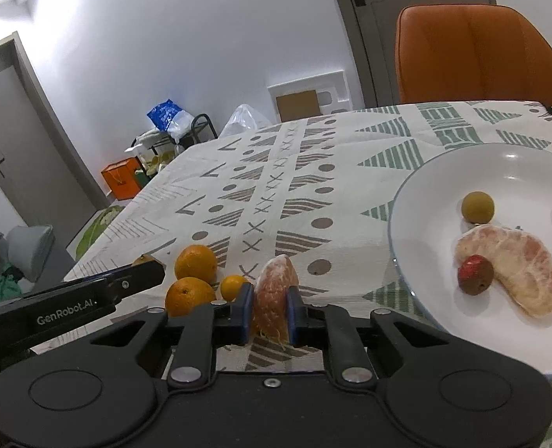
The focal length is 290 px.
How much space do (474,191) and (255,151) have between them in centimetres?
31.4

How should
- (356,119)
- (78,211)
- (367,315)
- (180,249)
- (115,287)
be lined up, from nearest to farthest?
1. (115,287)
2. (367,315)
3. (180,249)
4. (356,119)
5. (78,211)

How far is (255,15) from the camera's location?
1.308 metres

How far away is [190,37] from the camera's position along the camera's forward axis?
1.467 m

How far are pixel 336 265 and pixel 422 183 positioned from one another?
9.3 centimetres

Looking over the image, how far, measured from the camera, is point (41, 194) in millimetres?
1910

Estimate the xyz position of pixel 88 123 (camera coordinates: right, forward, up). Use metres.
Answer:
(-1.666, 2.101, 0.897)

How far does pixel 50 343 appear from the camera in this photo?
0.802 ft

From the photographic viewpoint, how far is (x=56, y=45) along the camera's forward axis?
5.204 ft

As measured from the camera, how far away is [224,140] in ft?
1.702

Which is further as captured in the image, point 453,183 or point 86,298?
point 453,183

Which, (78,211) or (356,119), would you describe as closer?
(356,119)

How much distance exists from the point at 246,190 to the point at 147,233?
0.139 metres

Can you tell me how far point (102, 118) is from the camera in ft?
6.660

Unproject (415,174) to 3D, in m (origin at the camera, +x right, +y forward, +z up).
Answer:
(0.110, 0.208, 0.039)

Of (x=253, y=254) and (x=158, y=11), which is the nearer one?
(x=253, y=254)

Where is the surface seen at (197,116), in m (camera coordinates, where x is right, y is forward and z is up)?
(-0.500, 1.726, 0.682)

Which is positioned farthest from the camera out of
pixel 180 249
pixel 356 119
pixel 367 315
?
pixel 356 119

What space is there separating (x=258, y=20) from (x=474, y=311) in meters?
1.681

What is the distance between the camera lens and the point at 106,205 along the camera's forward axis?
2.500 m

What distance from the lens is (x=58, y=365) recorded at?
48 mm

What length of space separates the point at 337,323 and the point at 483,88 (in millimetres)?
728

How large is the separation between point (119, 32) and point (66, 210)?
162.4 cm
